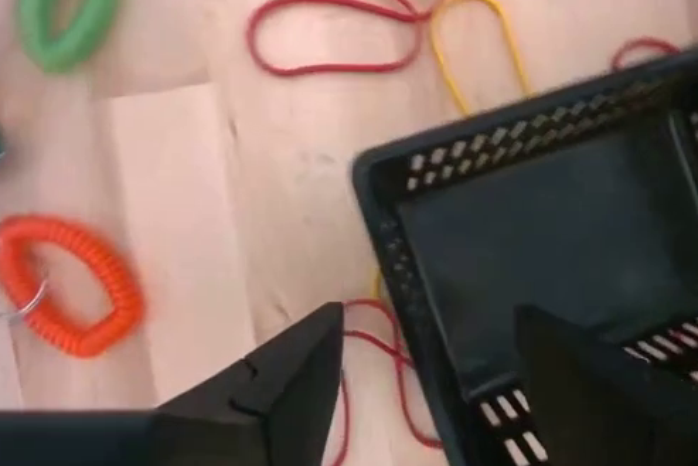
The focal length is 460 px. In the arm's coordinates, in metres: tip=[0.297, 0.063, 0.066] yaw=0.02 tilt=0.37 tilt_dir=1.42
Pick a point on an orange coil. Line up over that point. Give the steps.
Orange coil: pixel (21, 231)
Where the gripper would land: (409, 288)
Offset right in the picture ≈ -0.148 m
Offset up in the picture ≈ 0.022 m
Picture right, in the arm's axes = (cos(yaw), sin(yaw)) = (cos(0.02), sin(0.02)) = (1.000, 0.020)
Picture up, in the arm's axes = (-sin(yaw), cos(yaw)) = (-0.020, 1.000)
Move = offset right × picture right + offset up × picture up = -0.148 × (1.000, 0.020) + 0.022 × (-0.020, 1.000) = (-0.148, 0.019) m
Goal = tip + move = (0.297, 0.063) + (-0.148, 0.019) = (0.149, 0.082) m
Length of the move = √((-0.148)² + 0.019²) = 0.149 m
Lined up to begin with (within 0.02 m)? 0.149 ≥ 0.02, so no
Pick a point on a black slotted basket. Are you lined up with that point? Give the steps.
Black slotted basket: pixel (629, 203)
Where the gripper would land: (409, 288)
Offset right in the picture ≈ 0.095 m
Offset up in the picture ≈ 0.035 m
Picture right, in the arm's axes = (cos(yaw), sin(yaw)) = (cos(0.02), sin(0.02)) = (1.000, 0.020)
Picture up, in the arm's axes = (-sin(yaw), cos(yaw)) = (-0.020, 1.000)
Move = offset right × picture right + offset up × picture up = 0.095 × (1.000, 0.020) + 0.035 × (-0.020, 1.000) = (0.094, 0.037) m
Goal = tip + move = (0.297, 0.063) + (0.094, 0.037) = (0.391, 0.100) m
Length of the move = √(0.094² + 0.037²) = 0.101 m
Lined up (within 0.02 m)? 0.101 ≥ 0.02, so no
